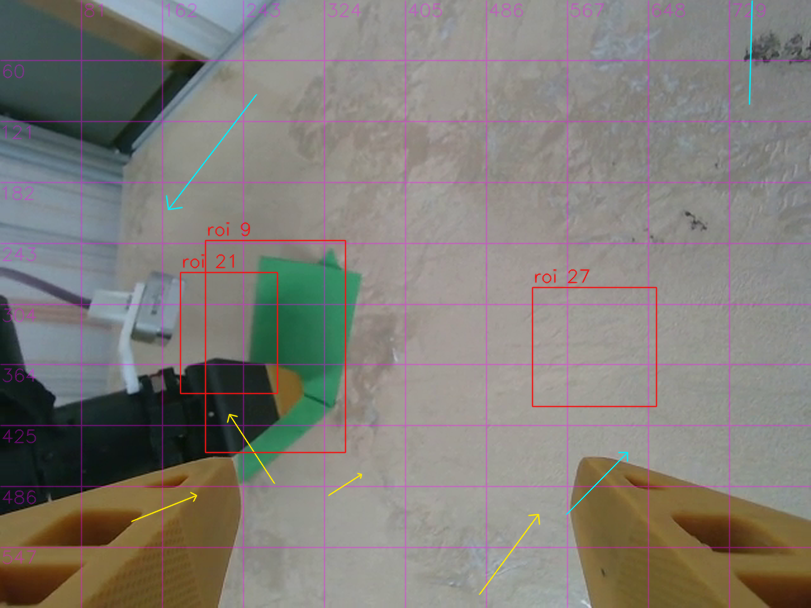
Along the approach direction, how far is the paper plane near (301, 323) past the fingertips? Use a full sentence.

The gripper's remaining advance to be level with the paper plane near (301, 323) is 27.5 cm.

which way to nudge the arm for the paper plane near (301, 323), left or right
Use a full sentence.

For alignment with the paper plane near (301, 323), the direction of travel is left.

